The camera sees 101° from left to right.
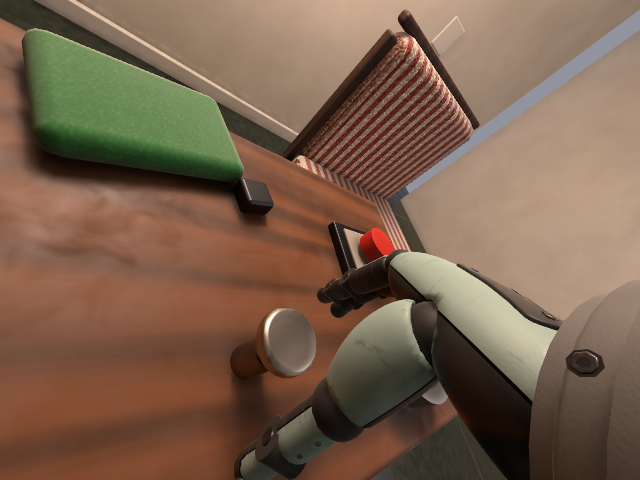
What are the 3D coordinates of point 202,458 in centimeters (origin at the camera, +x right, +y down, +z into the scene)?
(-7.0, 13.0, 15.6)

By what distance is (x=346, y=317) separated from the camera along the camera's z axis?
31.0cm

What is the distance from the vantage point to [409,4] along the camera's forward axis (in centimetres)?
161.4

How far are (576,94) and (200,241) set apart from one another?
3.591 meters

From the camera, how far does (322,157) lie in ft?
3.902

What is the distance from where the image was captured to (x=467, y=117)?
1275mm

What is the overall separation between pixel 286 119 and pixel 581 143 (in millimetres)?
2622

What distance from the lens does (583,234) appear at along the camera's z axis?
87.71 inches

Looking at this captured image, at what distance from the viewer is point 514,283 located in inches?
98.58

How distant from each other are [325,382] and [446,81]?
1319 millimetres

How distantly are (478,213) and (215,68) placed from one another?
2777 mm

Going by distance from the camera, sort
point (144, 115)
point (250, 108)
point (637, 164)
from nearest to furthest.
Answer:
point (144, 115) < point (250, 108) < point (637, 164)

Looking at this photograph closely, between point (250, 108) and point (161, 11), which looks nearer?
point (161, 11)

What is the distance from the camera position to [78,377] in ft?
0.456

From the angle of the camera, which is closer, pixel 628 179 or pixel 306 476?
pixel 306 476

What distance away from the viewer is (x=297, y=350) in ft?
0.546

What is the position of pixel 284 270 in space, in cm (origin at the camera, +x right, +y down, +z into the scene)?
(-3.8, 3.3, 28.2)

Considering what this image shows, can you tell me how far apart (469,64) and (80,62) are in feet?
8.533

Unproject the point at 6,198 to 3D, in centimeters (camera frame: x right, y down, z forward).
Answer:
(-18.8, -2.5, 15.7)

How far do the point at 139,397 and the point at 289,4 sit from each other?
1.942m

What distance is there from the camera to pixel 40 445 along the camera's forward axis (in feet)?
0.394

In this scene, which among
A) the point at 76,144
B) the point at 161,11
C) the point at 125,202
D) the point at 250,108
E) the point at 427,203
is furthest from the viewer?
the point at 427,203

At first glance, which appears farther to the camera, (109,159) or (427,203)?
(427,203)
